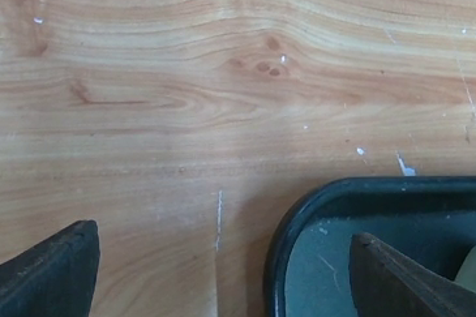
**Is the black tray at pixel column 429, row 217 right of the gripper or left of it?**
Hmm, right.

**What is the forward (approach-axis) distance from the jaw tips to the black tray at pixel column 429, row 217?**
Still 5.2 cm.

